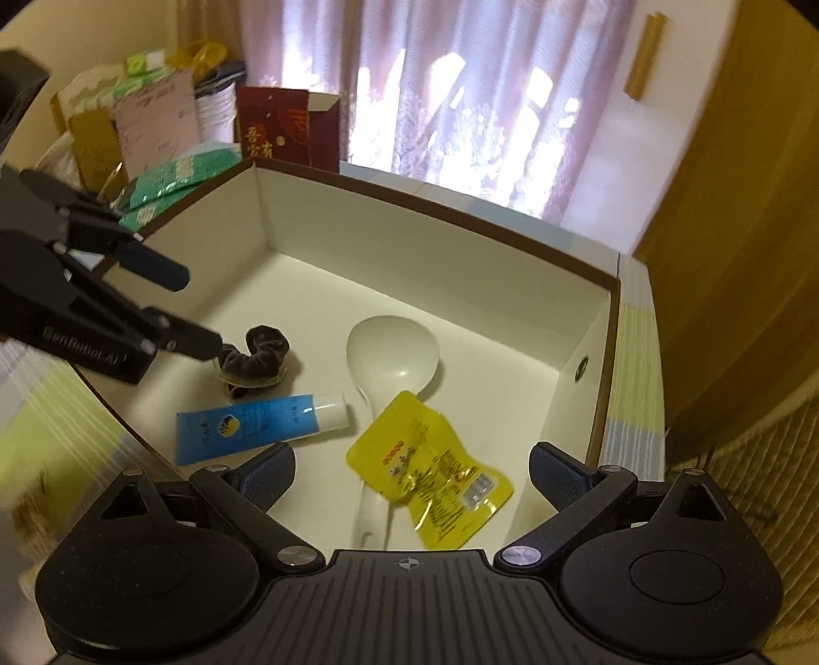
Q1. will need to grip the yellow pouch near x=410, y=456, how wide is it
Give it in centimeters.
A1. 6.2

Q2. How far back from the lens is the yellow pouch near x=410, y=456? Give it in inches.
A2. 9.8

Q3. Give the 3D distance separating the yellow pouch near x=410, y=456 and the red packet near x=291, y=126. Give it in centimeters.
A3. 34.3

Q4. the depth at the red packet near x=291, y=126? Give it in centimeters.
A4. 33.6

